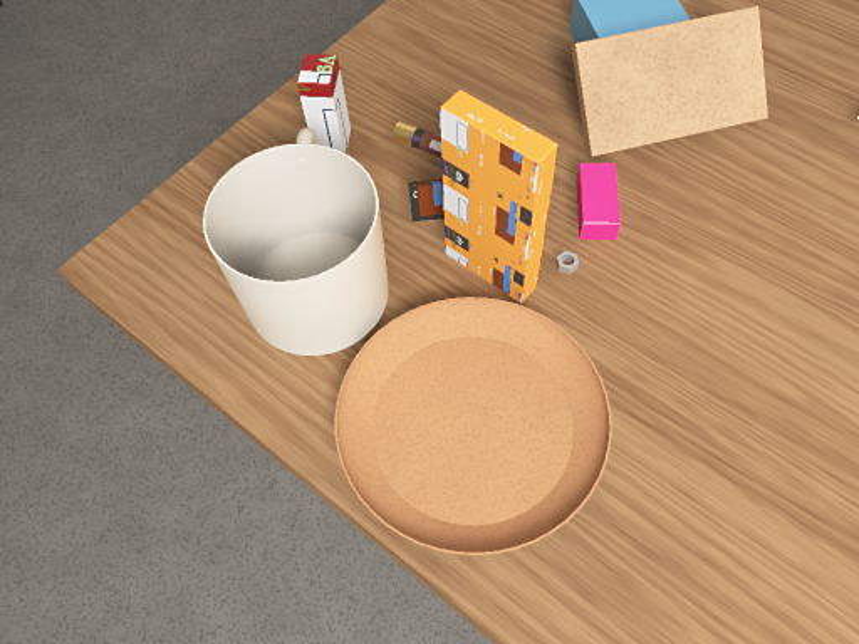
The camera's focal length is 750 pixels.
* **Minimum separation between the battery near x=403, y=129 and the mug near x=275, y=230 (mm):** 68
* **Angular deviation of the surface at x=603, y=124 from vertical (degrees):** 46
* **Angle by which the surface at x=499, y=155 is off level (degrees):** 90
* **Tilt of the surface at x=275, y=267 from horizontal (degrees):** 0
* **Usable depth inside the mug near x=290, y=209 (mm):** 84
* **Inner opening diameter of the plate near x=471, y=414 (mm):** 153
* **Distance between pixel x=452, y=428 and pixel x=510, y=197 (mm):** 137
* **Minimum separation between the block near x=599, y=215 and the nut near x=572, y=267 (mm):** 17
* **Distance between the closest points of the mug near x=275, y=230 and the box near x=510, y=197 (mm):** 40
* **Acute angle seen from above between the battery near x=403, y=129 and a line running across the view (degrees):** 27
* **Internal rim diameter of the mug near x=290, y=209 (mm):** 96
